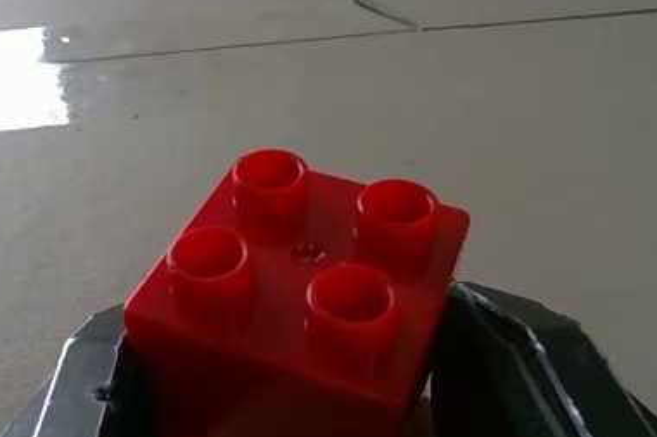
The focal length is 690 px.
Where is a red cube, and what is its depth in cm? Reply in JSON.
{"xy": [280, 323], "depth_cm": 7.7}
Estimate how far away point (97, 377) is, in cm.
7.4
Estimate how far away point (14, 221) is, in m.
0.137
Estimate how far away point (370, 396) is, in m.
0.070
